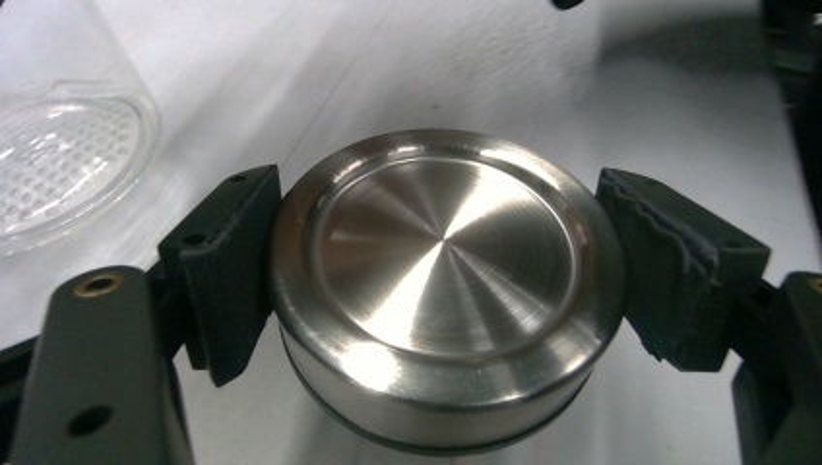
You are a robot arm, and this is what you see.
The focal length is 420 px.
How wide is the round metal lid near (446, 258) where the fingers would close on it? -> 0.068 m
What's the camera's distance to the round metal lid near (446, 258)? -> 0.083 m
